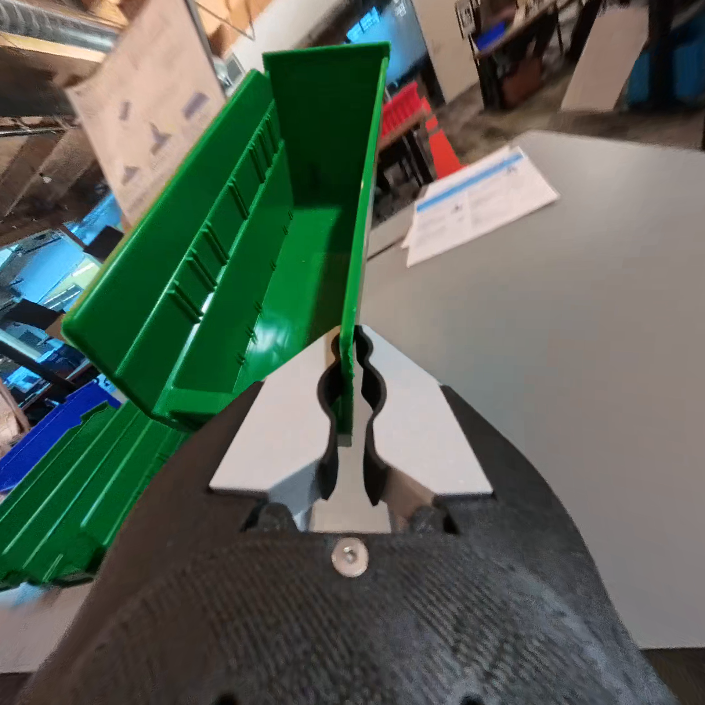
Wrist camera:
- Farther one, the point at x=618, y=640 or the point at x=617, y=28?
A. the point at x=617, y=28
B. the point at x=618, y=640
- A. the point at x=617, y=28
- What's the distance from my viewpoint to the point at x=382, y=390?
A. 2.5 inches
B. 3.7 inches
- B. 3.7 inches
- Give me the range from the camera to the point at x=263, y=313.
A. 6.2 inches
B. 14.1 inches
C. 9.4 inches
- C. 9.4 inches
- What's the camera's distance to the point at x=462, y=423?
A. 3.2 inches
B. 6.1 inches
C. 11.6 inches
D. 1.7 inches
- A. 3.2 inches
